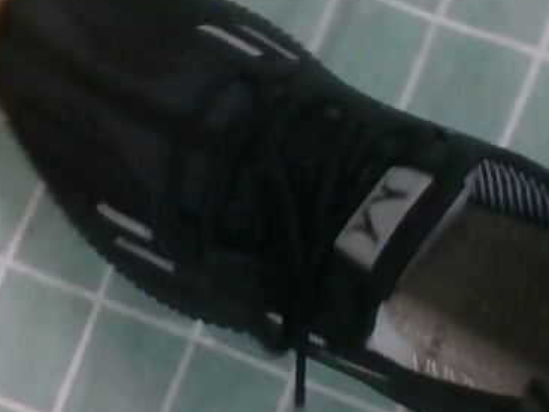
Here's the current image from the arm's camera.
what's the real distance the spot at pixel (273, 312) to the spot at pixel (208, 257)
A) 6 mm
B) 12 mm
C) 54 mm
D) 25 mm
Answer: D) 25 mm
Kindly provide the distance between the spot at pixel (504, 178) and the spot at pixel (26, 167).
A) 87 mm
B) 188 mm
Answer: B) 188 mm
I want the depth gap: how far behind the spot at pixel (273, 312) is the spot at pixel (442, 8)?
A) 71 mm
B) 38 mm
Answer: A) 71 mm
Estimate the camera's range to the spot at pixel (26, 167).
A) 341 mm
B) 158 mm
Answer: A) 341 mm
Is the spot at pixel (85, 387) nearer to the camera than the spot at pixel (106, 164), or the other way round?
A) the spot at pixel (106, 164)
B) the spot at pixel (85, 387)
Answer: A) the spot at pixel (106, 164)
